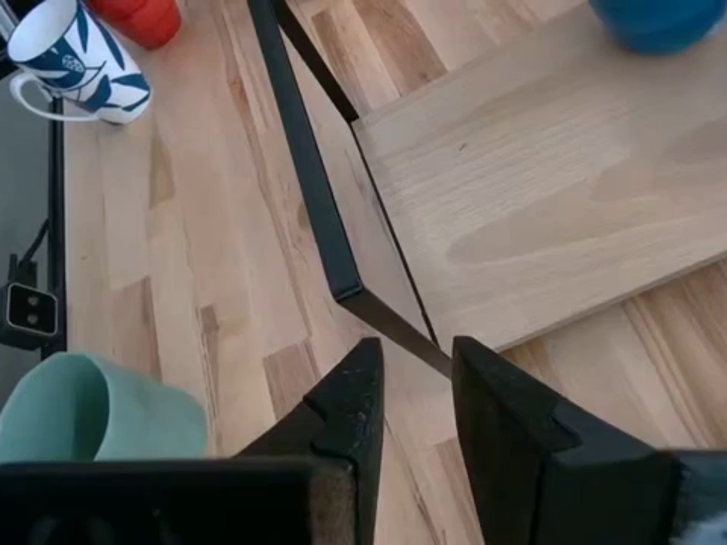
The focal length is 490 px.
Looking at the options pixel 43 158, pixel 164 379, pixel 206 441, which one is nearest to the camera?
pixel 206 441

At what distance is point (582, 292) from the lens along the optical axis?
10.20 inches

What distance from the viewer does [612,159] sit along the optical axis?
0.924 ft

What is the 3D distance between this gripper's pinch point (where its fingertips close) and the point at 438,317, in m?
0.18

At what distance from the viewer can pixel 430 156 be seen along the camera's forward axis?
327 mm

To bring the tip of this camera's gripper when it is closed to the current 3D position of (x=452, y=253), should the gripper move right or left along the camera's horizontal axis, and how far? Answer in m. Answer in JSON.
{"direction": "right", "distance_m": 0.040}

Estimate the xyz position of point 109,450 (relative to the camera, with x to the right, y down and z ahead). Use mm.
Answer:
(-139, 97, 270)

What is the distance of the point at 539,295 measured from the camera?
26.7 cm

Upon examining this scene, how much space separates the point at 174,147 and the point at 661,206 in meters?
0.43

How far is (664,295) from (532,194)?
3.87 inches

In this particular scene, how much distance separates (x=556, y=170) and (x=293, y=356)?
0.22m

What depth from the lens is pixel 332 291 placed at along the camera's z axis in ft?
0.51

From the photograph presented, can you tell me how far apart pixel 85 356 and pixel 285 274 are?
148mm

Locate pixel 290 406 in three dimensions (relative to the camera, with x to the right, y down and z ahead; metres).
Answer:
(-0.051, 0.093, 0.343)

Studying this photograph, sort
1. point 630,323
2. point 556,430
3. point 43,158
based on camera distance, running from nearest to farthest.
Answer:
1. point 556,430
2. point 630,323
3. point 43,158

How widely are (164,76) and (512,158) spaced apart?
16.52 inches

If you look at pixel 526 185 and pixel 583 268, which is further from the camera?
pixel 526 185

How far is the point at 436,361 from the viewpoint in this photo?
0.24 meters

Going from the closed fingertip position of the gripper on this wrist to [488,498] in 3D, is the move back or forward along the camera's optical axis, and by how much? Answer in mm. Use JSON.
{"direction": "back", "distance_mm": 28}

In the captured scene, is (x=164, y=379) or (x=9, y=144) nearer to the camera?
(x=164, y=379)

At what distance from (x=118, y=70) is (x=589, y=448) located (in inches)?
21.87

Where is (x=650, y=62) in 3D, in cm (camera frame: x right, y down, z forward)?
(17.6, -12.9, 29.6)

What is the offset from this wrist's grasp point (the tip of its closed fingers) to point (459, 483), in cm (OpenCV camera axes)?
(4.4, 10.5, 17.8)

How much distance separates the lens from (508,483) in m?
0.07

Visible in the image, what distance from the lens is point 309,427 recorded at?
2.55 inches

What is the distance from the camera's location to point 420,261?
300mm

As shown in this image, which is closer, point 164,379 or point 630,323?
point 630,323
